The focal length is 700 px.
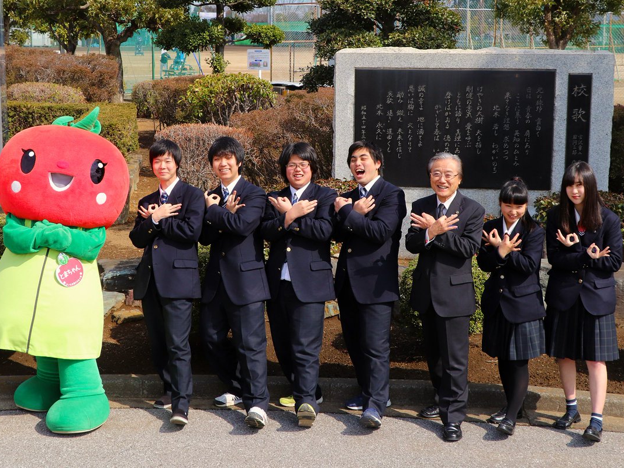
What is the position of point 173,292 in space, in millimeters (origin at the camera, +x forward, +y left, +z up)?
(4393, 872, -370)

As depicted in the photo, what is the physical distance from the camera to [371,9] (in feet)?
37.3

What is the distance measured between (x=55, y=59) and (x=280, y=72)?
13.0 metres

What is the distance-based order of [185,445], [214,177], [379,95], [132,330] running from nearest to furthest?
[185,445]
[132,330]
[379,95]
[214,177]

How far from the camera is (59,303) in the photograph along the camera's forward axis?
13.8ft

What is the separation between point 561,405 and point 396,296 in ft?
4.43

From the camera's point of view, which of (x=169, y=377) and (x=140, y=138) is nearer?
(x=169, y=377)

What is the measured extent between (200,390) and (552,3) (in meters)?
9.28

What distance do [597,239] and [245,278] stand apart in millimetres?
2156

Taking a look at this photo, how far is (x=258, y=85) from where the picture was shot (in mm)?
12073

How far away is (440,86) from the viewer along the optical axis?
7.57 metres

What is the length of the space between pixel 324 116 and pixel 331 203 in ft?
16.7

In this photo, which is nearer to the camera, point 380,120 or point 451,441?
point 451,441

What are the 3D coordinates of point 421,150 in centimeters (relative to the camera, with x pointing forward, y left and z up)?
(765, -120, 92)

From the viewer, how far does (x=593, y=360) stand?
13.7 feet

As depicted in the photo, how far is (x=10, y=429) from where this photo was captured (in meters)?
4.30

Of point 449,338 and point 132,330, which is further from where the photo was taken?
point 132,330

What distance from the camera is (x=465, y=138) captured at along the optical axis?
760 cm

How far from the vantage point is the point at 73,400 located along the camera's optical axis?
4.25m

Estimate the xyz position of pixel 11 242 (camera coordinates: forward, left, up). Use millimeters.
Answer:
(4184, 1804, -51)

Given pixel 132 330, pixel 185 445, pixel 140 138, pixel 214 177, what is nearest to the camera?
pixel 185 445

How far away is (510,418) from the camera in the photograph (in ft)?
13.9

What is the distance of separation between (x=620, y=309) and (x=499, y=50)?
10.1 feet
